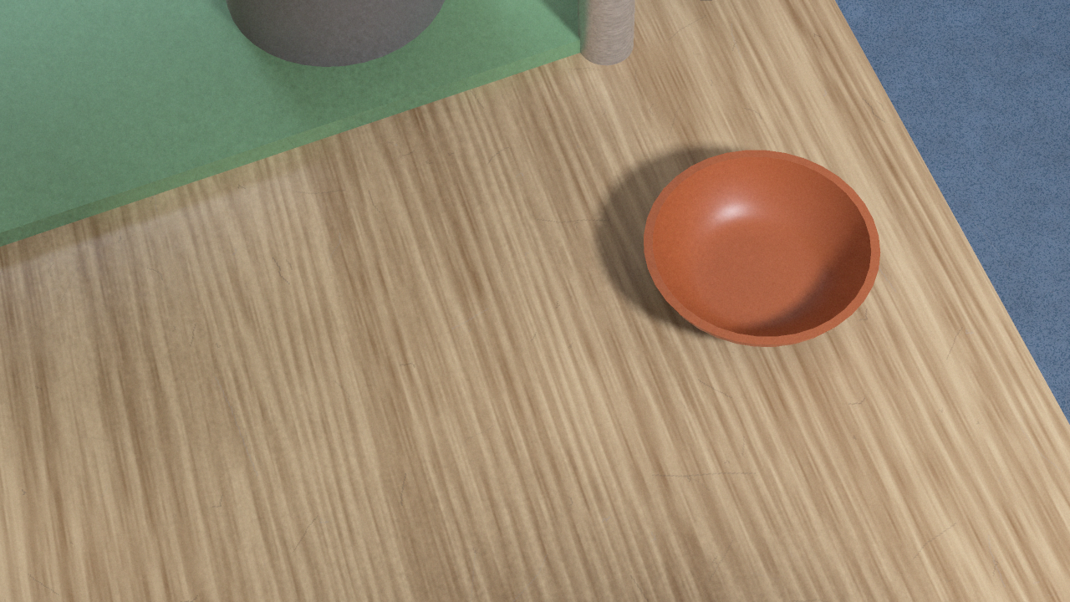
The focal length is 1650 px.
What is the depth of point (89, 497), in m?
0.527
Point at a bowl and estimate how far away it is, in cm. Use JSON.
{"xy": [761, 247], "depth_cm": 56.6}
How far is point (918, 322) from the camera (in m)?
0.553
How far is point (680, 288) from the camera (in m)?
0.552
